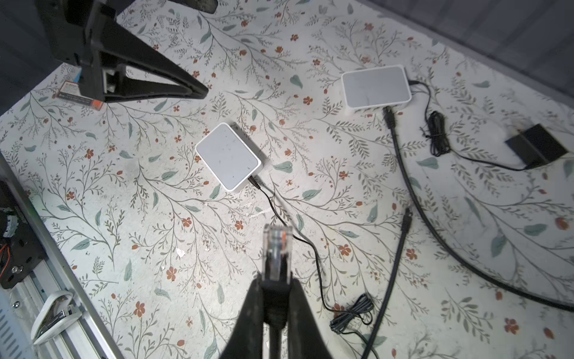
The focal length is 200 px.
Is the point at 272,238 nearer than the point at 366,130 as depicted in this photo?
Yes

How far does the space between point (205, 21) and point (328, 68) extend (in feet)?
0.974

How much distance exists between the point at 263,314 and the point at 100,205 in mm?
417

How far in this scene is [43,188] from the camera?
37.8 centimetres

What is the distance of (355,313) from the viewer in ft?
0.854

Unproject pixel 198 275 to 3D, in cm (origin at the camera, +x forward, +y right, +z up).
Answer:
(30.6, -11.7, -14.3)

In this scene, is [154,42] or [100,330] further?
[154,42]

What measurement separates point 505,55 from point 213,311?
2.057ft

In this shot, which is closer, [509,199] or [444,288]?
[444,288]

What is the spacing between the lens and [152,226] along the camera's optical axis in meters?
0.335

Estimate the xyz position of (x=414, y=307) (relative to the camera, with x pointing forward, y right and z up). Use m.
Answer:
(0.265, 0.182, -0.163)

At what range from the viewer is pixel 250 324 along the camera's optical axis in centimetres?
6.6

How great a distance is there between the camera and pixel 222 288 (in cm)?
29.7

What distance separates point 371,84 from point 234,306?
0.388 m

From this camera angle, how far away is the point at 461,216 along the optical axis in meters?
0.288

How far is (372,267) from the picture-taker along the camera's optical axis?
284 millimetres

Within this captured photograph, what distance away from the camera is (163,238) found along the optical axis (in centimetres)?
32.7

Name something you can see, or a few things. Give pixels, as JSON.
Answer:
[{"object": "black cable", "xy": [401, 161]}, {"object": "clear plug", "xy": [277, 248]}]
